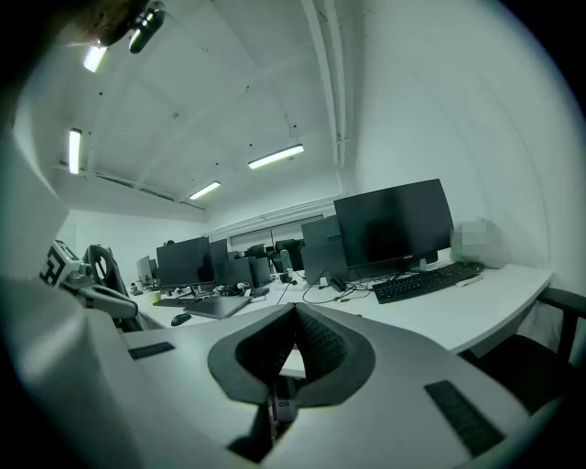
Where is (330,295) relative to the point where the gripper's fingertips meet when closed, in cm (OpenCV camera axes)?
(18.7, 25.0, 53.2)

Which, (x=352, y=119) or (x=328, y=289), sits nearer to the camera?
(x=328, y=289)

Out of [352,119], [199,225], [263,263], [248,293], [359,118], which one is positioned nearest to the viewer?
[248,293]

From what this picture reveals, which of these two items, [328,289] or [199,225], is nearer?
[328,289]

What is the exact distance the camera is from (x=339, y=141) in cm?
249.9

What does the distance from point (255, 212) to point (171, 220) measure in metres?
2.915

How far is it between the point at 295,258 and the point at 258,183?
118.16 inches

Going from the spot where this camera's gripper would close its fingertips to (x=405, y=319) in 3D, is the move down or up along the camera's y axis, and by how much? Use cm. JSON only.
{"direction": "down", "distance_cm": 19.4}

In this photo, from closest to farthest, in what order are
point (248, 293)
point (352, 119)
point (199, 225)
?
point (248, 293)
point (352, 119)
point (199, 225)

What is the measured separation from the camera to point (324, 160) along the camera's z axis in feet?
11.384

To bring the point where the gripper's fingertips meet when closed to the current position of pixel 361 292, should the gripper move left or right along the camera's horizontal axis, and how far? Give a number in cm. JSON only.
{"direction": "right", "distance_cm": 31.6}

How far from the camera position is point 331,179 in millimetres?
3512

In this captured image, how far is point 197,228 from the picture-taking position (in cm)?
450.8

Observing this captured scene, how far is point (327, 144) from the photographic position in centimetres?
311.1

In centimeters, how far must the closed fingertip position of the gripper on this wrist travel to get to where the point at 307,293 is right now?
68.8

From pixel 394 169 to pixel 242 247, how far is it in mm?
4594

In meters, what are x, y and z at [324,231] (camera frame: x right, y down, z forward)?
(0.223, -0.021, 1.012)

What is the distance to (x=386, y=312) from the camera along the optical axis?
36.7cm

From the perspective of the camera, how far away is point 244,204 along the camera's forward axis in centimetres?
421.7

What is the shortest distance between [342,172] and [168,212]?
5568mm

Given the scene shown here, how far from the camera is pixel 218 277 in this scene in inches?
42.22

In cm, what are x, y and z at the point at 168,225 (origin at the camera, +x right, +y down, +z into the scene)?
(-411.2, -27.2, 356.9)

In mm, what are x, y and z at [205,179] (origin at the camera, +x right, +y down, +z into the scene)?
(-2809, -1741, 3762)

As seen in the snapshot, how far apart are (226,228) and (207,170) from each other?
75.24 inches

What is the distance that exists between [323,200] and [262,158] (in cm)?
181.4

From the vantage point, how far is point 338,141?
2.510 metres

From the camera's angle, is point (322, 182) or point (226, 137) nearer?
point (226, 137)
